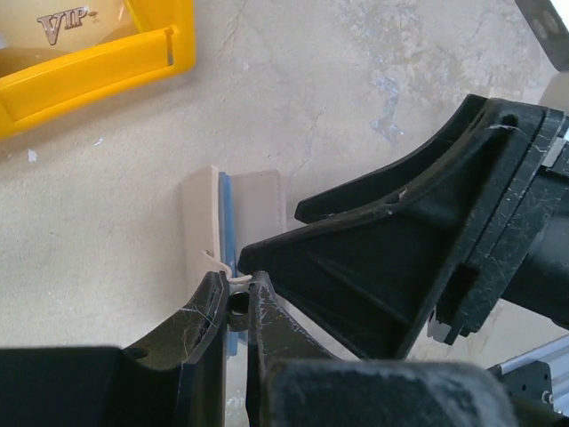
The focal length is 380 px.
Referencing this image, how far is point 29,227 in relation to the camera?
0.678 feet

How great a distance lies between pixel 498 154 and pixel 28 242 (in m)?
0.23

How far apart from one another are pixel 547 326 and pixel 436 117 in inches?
11.31

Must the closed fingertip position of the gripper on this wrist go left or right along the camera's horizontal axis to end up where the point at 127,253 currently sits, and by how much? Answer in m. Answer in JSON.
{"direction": "left", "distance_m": 0.081}

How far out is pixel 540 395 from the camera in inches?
17.05

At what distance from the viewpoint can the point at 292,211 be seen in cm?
29.2

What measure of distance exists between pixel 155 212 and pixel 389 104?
224 millimetres

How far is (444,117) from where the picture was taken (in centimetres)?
37.7

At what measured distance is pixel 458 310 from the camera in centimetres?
15.0

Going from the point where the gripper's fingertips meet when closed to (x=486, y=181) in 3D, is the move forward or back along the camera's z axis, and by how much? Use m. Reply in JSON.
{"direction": "back", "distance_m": 0.024}

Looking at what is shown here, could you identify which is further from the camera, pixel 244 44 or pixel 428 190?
pixel 244 44

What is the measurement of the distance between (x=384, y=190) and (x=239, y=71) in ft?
0.44

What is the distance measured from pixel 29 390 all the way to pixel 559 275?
0.547 feet

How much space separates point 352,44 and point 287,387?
335 mm

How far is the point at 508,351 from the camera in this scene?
42.1 centimetres

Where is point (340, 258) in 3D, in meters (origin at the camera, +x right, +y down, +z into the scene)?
(0.022, 0.018, 0.154)

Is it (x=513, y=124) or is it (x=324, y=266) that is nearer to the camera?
(x=513, y=124)

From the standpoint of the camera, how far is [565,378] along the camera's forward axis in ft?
1.54

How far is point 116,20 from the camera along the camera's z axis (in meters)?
0.23

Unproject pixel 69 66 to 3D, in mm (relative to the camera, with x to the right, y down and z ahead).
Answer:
(-105, -72, 180)

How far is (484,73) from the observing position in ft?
1.34

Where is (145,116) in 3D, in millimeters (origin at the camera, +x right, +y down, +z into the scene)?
(-89, -62, 239)

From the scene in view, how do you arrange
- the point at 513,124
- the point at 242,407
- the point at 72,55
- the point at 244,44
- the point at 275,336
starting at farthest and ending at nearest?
the point at 244,44, the point at 72,55, the point at 513,124, the point at 275,336, the point at 242,407

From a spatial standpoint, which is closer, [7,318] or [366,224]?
[366,224]

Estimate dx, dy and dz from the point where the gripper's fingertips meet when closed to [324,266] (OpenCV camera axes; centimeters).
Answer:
(3.3, -0.5, 1.0)

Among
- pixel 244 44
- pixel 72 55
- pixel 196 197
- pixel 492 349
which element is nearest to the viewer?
pixel 72 55

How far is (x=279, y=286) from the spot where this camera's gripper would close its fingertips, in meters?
0.03
